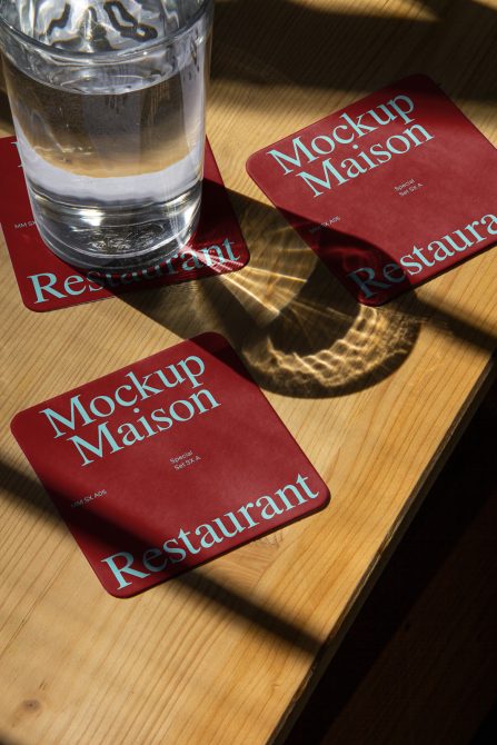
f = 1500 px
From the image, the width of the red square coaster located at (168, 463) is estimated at 8.7 cm.
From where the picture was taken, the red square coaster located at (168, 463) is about 58.3 cm away.
